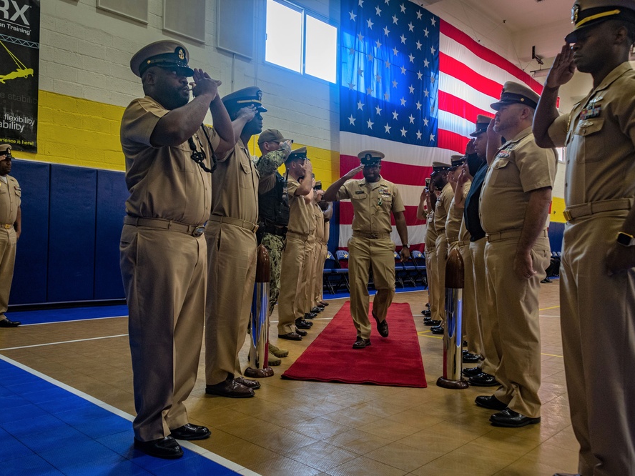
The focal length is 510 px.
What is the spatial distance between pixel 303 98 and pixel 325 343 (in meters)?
6.40

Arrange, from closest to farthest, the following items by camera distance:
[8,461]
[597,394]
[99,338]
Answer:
[597,394] < [8,461] < [99,338]

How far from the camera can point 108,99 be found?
7.54m

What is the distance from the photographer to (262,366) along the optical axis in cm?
379

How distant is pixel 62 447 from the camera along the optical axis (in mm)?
2354

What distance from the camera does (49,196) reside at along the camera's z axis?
694cm

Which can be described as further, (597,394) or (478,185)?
(478,185)

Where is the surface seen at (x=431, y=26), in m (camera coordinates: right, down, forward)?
(2.82, -5.22, 12.66)

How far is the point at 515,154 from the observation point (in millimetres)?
2876

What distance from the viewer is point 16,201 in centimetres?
616

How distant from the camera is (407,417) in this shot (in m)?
2.86

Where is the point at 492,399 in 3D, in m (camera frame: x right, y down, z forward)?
(1.05, 0.97, 3.09)

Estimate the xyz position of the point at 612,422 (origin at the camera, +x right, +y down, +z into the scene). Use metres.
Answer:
(0.99, 0.62, 1.72)

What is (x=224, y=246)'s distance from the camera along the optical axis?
3.23 meters

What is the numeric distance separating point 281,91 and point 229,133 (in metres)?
7.13

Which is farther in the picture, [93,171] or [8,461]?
[93,171]

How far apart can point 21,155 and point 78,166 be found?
709mm

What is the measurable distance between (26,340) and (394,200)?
381 cm

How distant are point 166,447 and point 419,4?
40.9 feet

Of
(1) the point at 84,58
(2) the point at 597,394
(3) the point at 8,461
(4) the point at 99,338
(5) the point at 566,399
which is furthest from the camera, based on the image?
(1) the point at 84,58

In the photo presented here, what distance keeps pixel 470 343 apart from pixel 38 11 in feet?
22.1

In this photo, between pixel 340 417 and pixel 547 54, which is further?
pixel 547 54

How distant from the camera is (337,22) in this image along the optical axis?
10.8 m
